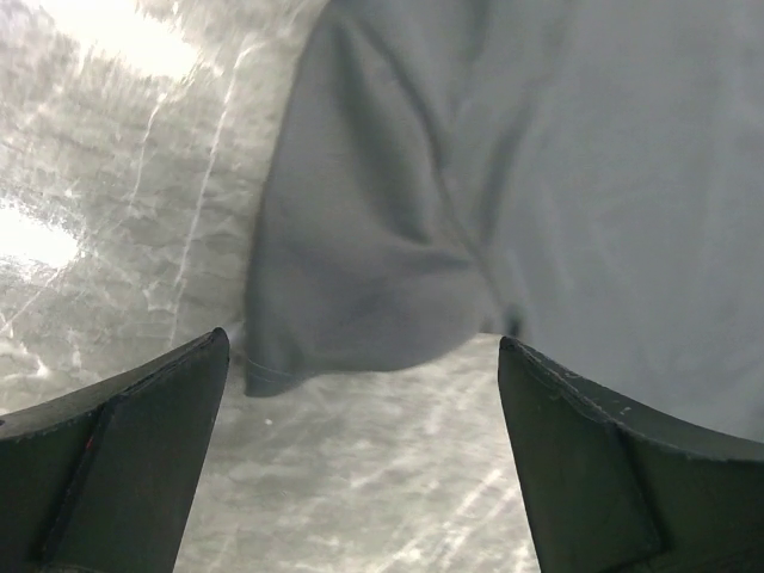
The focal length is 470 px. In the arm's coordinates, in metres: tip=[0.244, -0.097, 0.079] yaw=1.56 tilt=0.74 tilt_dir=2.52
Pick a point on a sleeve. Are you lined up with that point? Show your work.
Sleeve: at (358, 299)
Spot straight below the gripper: (296, 288)
Gap right in the image ≈ 0.030 m
Gap up in the image ≈ -0.009 m
Image right, in the arm's axes = (cos(yaw), sin(yaw)) = (cos(1.56), sin(1.56)) = (0.011, 1.000)
Image up, in the arm's axes = (-sin(yaw), cos(yaw)) = (-1.000, 0.011)
Move = gap right · image right + gap up · image up = 0.030 · (0.011, 1.000) + (-0.009) · (-1.000, 0.011) = (0.009, 0.030) m
Target = tip + move = (0.244, -0.097) + (0.009, 0.030) = (0.253, -0.067) m
Distance to move = √(0.009² + 0.030²) = 0.031 m
Lined up (within 0.02 m)? 0.031 ≥ 0.02, so no
